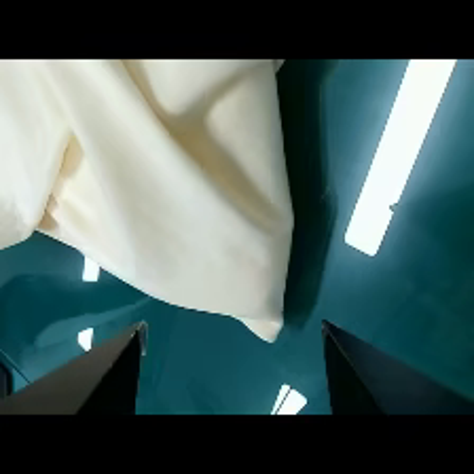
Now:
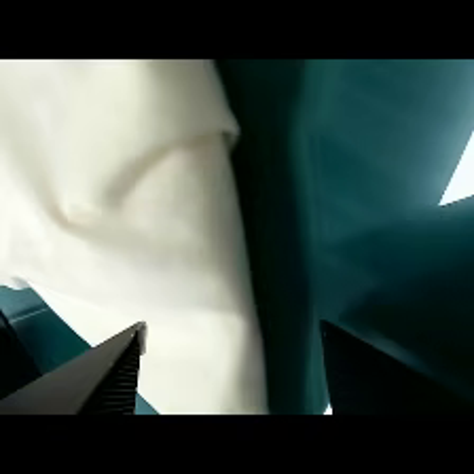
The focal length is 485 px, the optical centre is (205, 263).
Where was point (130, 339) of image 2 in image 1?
on the gripper
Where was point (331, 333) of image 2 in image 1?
on the gripper
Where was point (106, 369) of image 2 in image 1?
on the gripper
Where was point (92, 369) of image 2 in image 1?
on the gripper
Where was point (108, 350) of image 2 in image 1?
on the gripper
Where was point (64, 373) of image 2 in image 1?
on the gripper
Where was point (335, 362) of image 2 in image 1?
on the gripper
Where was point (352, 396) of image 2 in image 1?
on the gripper
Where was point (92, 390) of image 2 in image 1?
on the gripper
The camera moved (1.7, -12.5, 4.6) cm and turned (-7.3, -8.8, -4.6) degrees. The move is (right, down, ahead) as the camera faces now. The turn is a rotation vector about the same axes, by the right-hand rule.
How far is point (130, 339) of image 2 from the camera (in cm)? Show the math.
Match in image 1: it moves with the camera, so can't triangulate
Estimated depth ≈ 15.0 cm
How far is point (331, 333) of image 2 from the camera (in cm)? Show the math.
Match in image 1: it moves with the camera, so can't triangulate
Estimated depth ≈ 15.4 cm
